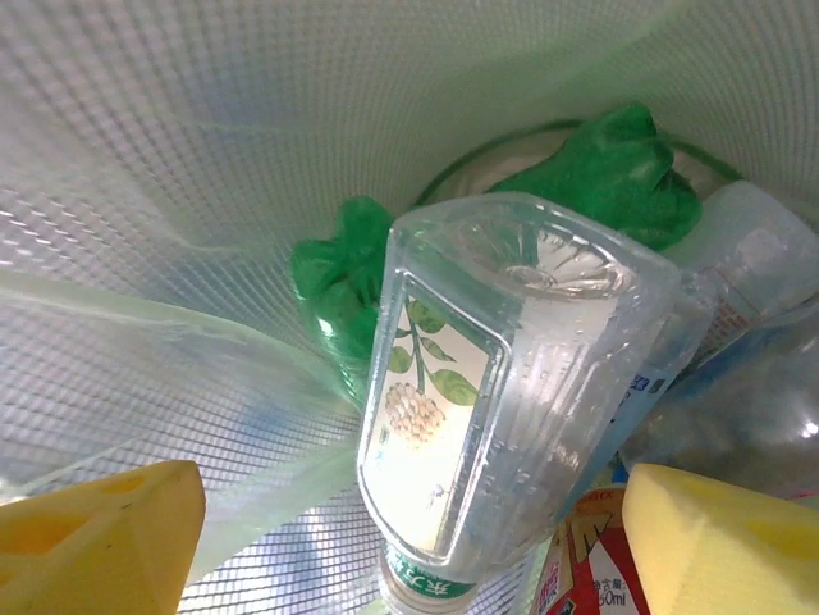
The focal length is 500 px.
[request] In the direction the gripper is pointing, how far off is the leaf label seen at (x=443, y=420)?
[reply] 23mm from the fingertips.
